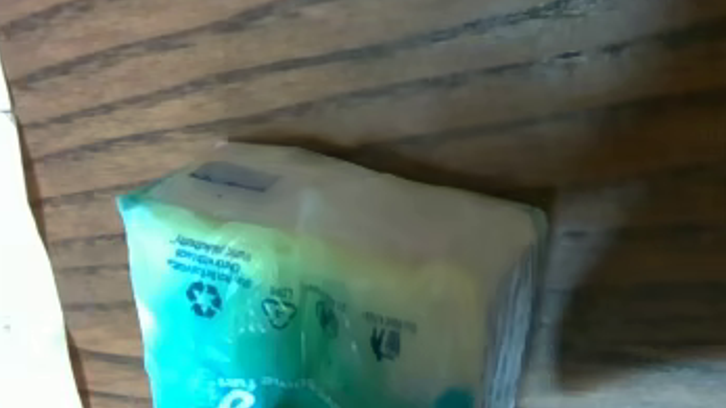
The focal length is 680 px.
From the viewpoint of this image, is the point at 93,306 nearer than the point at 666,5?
No

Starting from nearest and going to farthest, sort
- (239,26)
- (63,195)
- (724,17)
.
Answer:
1. (724,17)
2. (239,26)
3. (63,195)

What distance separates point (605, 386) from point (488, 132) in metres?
0.042

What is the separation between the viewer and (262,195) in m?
0.090

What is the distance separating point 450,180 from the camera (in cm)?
9.6

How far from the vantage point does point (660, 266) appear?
3.48 inches

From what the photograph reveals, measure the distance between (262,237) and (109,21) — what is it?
5.1 cm

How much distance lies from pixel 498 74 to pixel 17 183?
9.2cm

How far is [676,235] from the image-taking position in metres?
0.086

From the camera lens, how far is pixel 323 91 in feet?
0.324

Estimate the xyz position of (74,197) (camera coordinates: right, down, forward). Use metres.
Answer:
(-0.052, -0.001, 0.128)

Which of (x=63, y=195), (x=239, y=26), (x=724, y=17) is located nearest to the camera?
(x=724, y=17)

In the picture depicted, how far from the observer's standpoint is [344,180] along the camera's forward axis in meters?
0.095

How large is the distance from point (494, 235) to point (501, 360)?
0.053 ft

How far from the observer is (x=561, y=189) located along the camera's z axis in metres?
0.090

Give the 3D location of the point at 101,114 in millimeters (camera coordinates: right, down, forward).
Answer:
(-43, -15, 117)

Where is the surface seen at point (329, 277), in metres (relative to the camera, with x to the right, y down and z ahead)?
(-0.004, 0.008, 0.077)

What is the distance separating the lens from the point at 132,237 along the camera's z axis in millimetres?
88

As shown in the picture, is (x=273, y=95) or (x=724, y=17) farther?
(x=273, y=95)

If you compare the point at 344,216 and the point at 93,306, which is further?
the point at 93,306

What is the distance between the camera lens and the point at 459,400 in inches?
2.98
